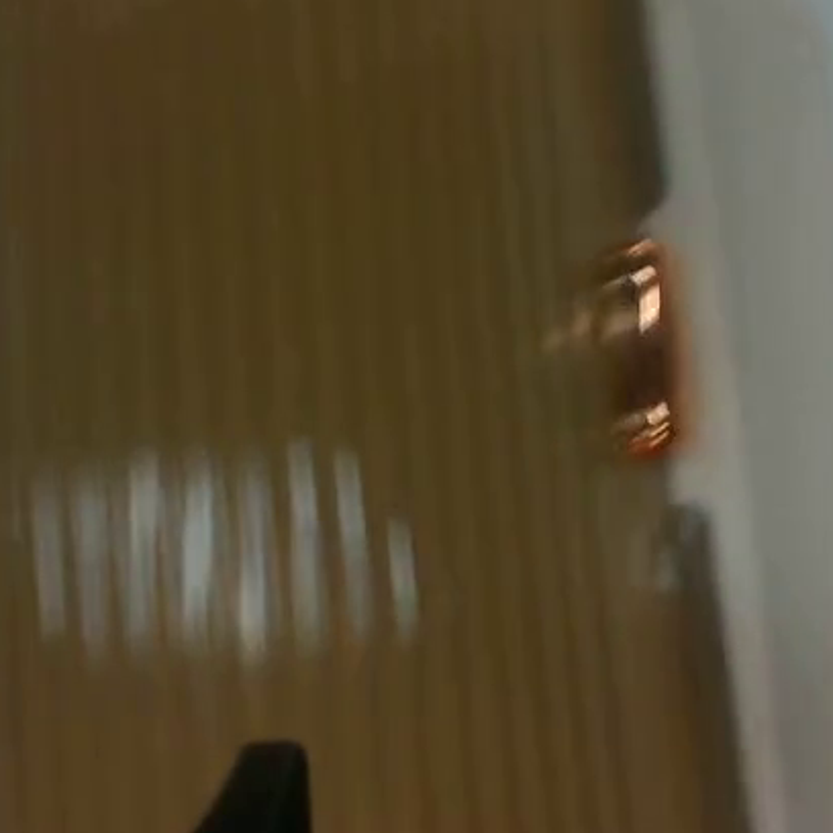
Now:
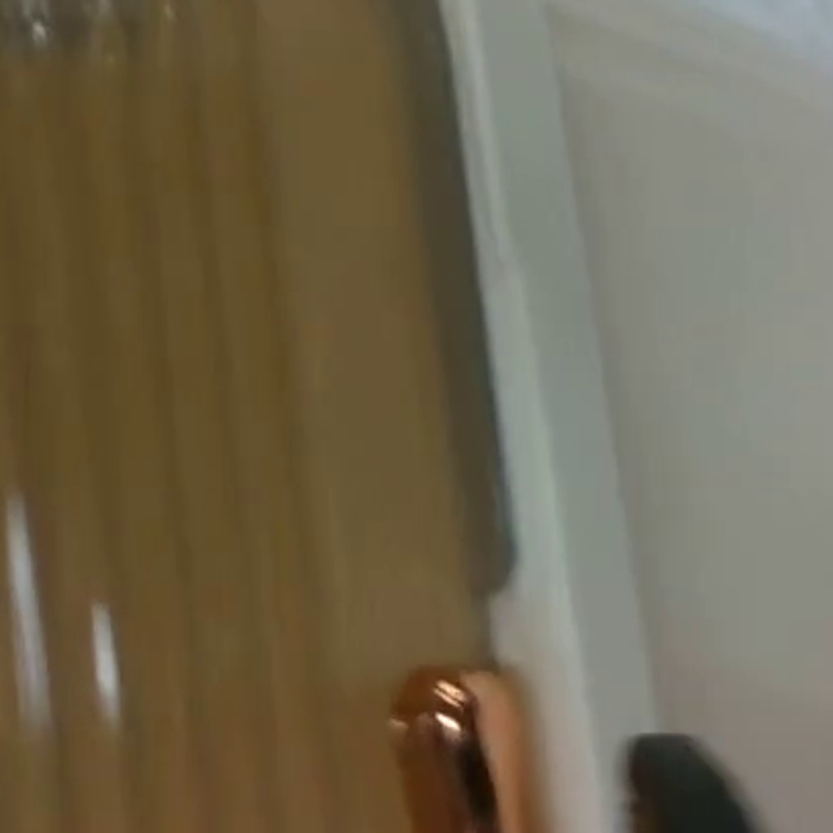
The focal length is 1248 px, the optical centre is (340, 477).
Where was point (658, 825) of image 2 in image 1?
on the gripper
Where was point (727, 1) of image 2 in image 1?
out of view
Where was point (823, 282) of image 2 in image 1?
[786, 116]
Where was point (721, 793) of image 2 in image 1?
on the gripper
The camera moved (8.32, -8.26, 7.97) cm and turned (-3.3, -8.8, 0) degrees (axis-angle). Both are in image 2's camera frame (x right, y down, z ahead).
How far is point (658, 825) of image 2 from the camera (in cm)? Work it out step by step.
Match in image 1: it moves with the camera, so can't triangulate
Depth by eye: about 9.8 cm
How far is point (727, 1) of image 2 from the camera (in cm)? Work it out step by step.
Match in image 1: out of view, so can't triangulate
Depth by eye: about 28.2 cm
